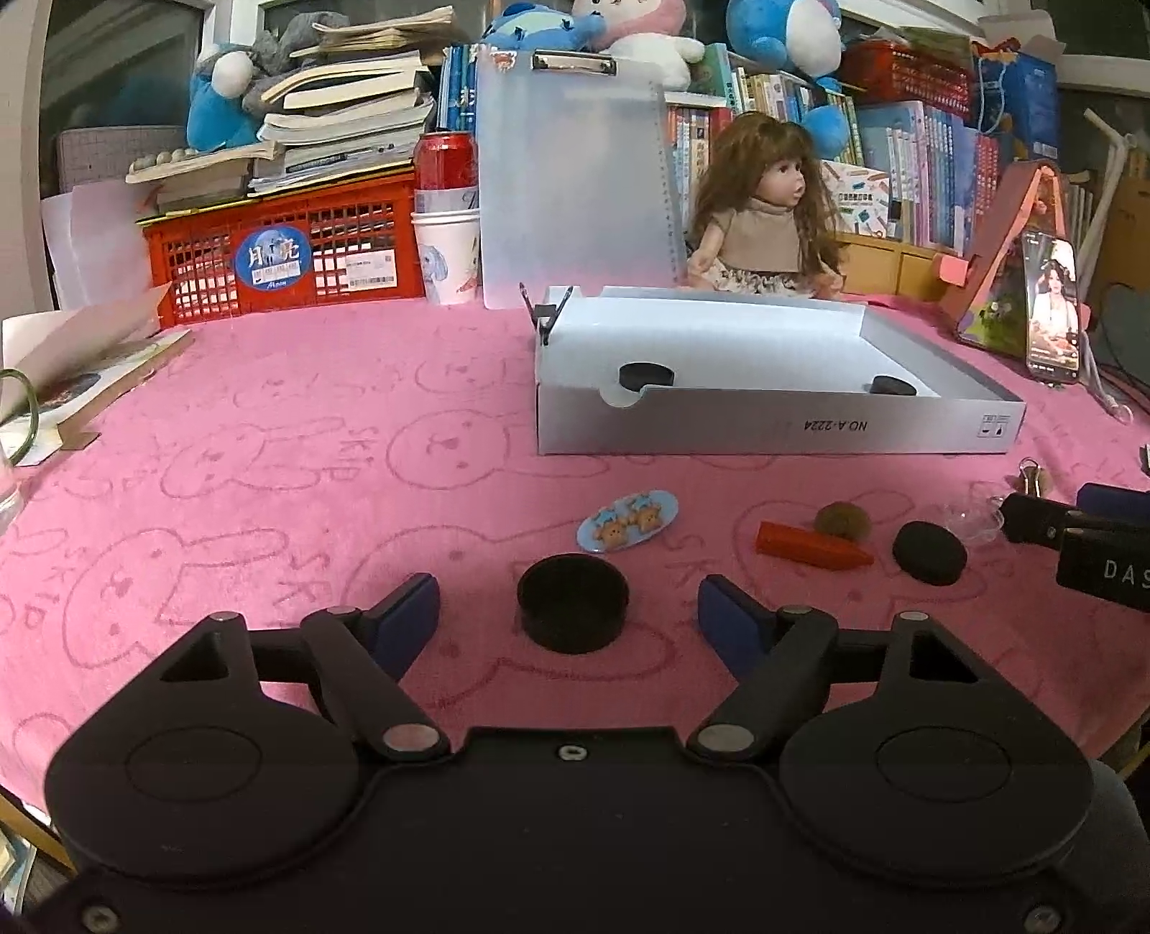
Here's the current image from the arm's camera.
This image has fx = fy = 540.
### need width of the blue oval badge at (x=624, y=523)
0.7 inches.

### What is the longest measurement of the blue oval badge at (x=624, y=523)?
1.6 inches.

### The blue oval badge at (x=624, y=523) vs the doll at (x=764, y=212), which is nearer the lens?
The blue oval badge.

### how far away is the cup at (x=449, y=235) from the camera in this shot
20.0 inches.

